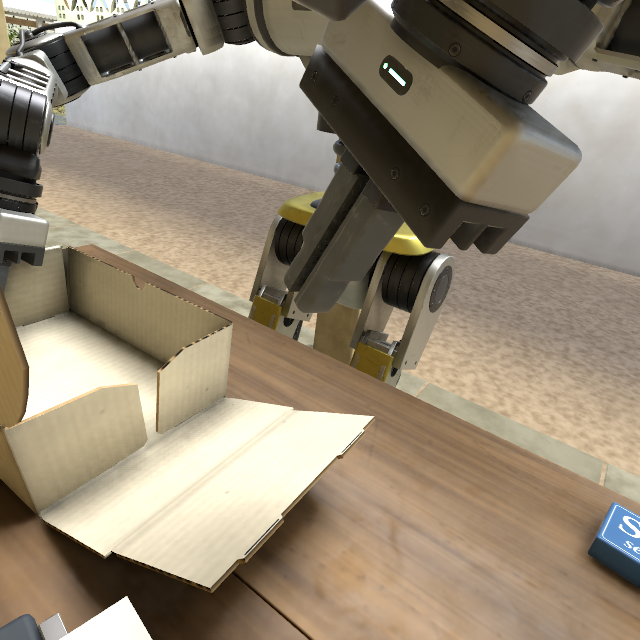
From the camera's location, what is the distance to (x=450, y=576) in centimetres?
30.8

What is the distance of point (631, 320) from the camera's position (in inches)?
113.23

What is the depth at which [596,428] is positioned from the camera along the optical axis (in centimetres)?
181.6

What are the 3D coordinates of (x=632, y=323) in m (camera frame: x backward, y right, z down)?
(-2.834, 1.961, 0.022)

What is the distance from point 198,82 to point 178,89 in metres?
0.417

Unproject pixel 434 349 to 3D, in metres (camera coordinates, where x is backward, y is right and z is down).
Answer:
(-2.244, 0.569, 0.147)

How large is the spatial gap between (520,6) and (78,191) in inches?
185.06

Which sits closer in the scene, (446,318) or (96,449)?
(96,449)

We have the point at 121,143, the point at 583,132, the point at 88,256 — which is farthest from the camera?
the point at 121,143

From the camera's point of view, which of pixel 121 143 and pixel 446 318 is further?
pixel 121 143

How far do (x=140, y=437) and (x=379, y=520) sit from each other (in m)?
0.197

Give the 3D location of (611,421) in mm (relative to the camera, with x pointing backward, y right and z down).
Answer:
(-1871, 1208, 420)

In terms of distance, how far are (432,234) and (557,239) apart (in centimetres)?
442.0

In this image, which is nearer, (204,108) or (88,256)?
(88,256)

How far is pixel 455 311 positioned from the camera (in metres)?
2.686

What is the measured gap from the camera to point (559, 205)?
12.827 ft

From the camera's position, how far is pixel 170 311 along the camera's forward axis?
45.9 centimetres

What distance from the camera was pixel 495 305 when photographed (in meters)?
2.839

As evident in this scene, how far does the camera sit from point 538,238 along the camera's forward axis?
13.413 ft

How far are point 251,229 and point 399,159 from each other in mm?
3629

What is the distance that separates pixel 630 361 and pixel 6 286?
8.973 feet

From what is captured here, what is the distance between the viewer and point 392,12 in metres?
0.167

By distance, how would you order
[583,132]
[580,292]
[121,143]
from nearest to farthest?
1. [580,292]
2. [583,132]
3. [121,143]
